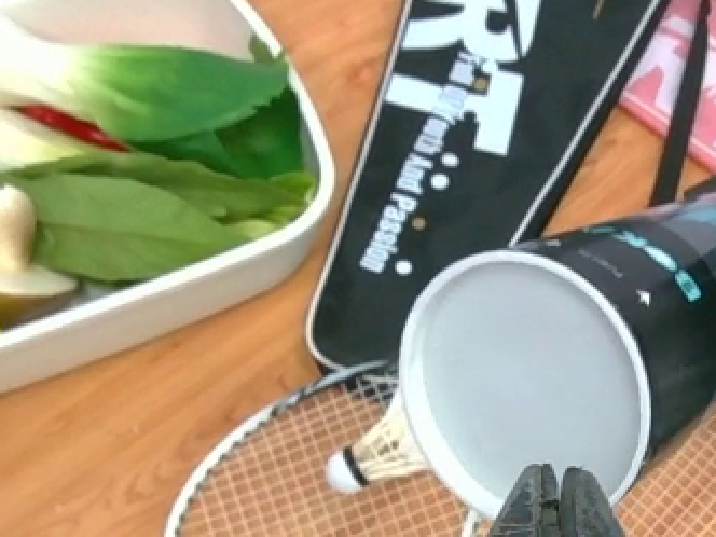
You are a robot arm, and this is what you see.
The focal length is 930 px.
1. Not the pixel distance, the real one: how far is the point at (326, 516) from the point at (613, 7), in centimetres? Round it.
Just about 50 centimeters.
2. Where along the depth axis is the point at (326, 516), counting from the camera, in centimetres? Round it.
I'd say 58 centimeters.
3. Say the depth of the point at (710, 223). I need it in centimetres. Round it.
That's 26 centimeters.
